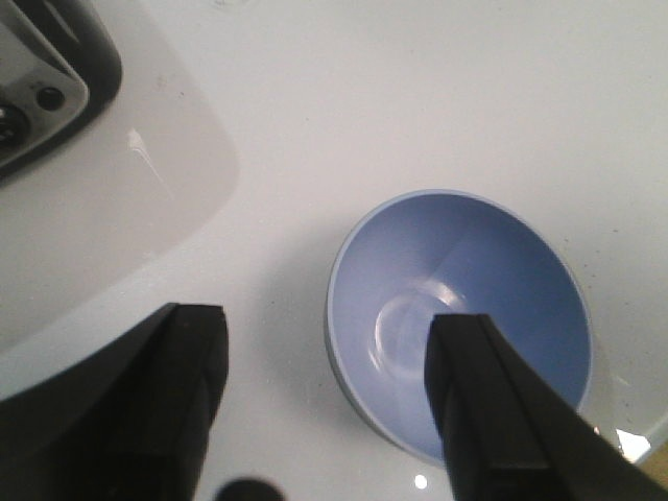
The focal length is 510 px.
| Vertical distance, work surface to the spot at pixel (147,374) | 222 millimetres |
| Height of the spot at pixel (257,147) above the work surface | 0 millimetres |
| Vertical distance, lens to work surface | 314 millimetres |
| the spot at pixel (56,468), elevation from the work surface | 243 millimetres |
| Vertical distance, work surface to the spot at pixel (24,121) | 47 millimetres |
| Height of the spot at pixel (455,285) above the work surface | 19 millimetres |
